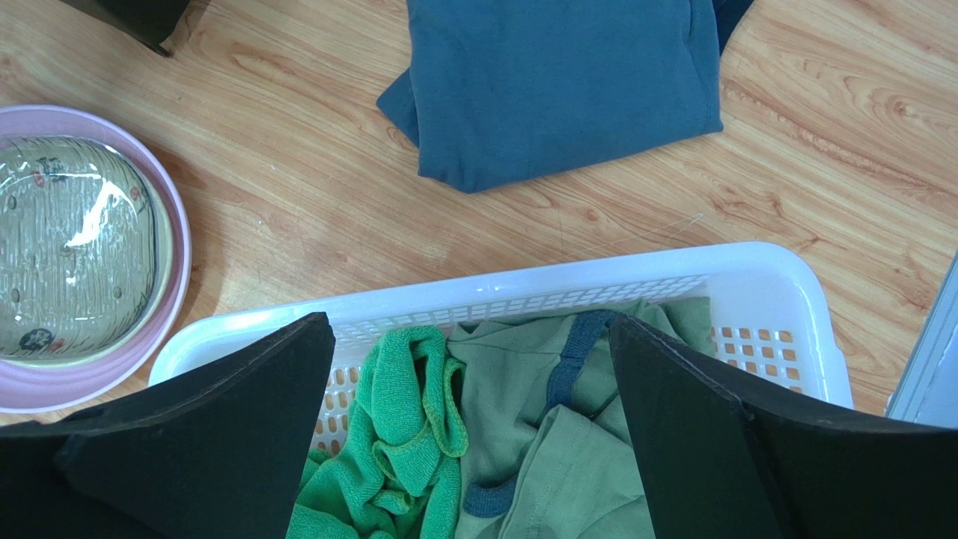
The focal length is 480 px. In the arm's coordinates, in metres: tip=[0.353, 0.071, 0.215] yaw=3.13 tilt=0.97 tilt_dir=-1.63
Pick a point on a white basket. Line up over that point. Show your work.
White basket: at (506, 298)
Going straight down, the gripper lands at: (458, 317)
Gap right in the image ≈ 0.024 m
Gap up in the image ≈ 0.010 m
Image right, in the arm's axes = (cos(yaw), sin(yaw)) = (cos(3.13), sin(3.13)) = (-1.000, 0.012)
Image up, in the arm's axes = (-sin(yaw), cos(yaw)) = (-0.012, -1.000)
Move = gap right * image right + gap up * image up = 0.024 * (-1.000, 0.012) + 0.010 * (-0.012, -1.000) = (-0.024, -0.010) m
Goal = tip + move = (0.353, 0.071) + (-0.024, -0.010) = (0.329, 0.061) m
Length of the move = sqrt((-0.024)^2 + (-0.010)^2) = 0.026 m
Lined up to begin with (within 0.02 m)? 0.026 >= 0.02, so no
